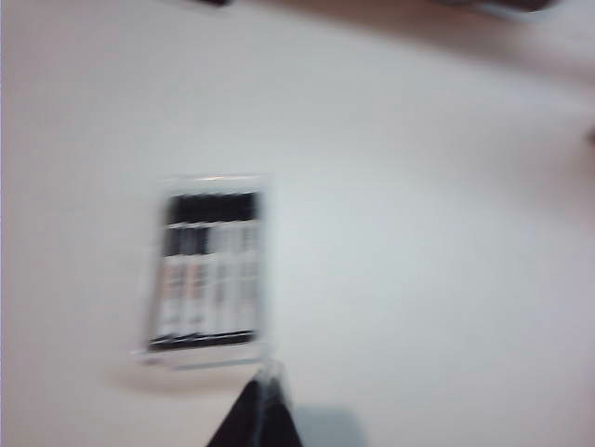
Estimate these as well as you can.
[request] Please report the distance between the fingertips and the box at (x=213, y=357).
[reply] 27.1 centimeters
